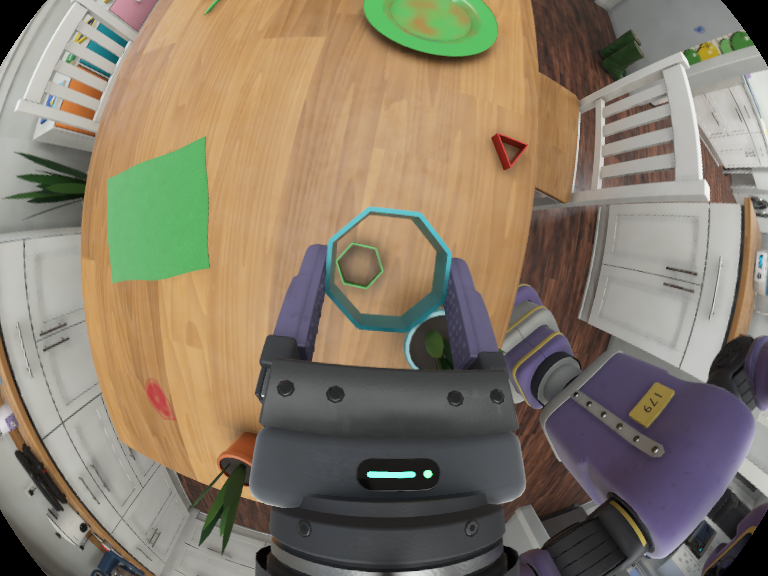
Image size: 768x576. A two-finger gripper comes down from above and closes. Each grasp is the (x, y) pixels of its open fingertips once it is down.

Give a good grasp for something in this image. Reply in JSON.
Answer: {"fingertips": [[490, 129], [515, 171]]}

